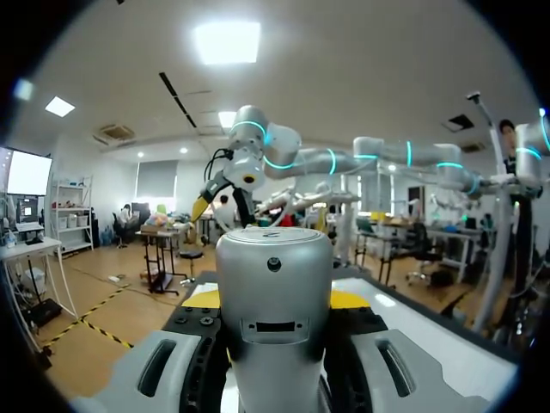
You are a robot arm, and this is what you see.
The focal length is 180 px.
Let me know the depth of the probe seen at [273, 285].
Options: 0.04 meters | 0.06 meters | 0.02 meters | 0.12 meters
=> 0.06 meters
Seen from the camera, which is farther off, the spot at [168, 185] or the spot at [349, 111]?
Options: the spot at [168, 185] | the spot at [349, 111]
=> the spot at [168, 185]
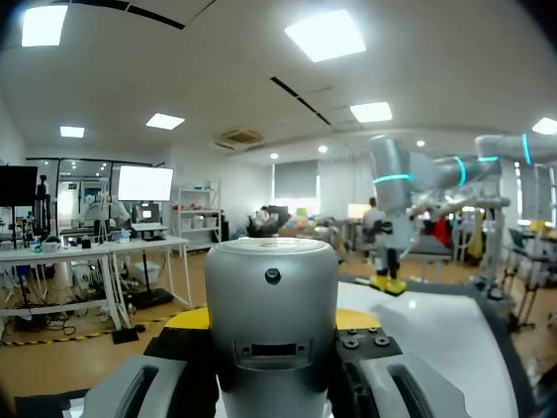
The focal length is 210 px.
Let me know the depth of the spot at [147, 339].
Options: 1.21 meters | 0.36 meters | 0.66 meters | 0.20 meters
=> 1.21 meters
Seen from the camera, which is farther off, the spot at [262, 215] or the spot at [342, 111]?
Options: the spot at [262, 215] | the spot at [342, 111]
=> the spot at [262, 215]
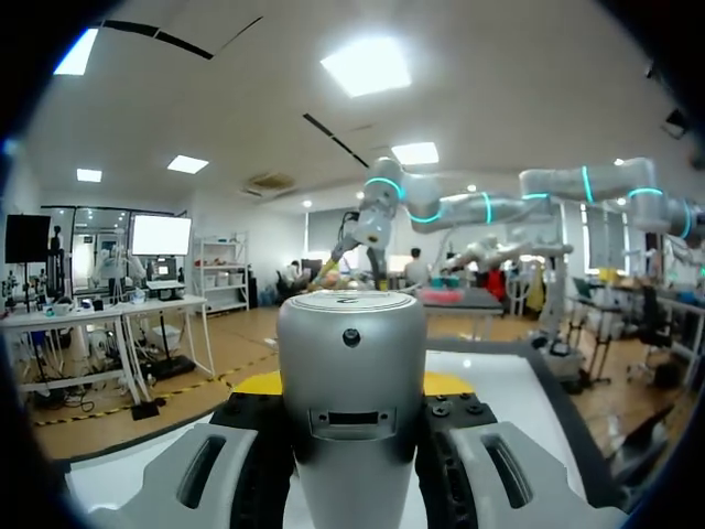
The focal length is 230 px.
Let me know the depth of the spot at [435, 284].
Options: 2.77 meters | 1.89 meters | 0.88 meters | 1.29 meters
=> 1.89 meters
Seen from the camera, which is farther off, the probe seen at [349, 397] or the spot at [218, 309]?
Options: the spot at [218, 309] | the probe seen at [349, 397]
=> the spot at [218, 309]
